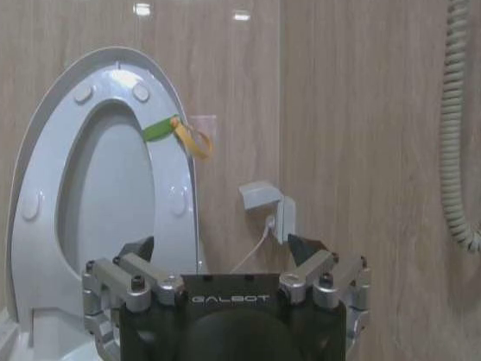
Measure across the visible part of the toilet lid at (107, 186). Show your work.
Physical size ≈ 36.5 cm
Edge pixels: (12, 191), (194, 183)
Size in pixels = √((194 - 12)² + (191 - 183)²) = 182 px
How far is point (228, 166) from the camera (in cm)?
95.6
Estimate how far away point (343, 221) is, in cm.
58.1
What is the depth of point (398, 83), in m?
0.429
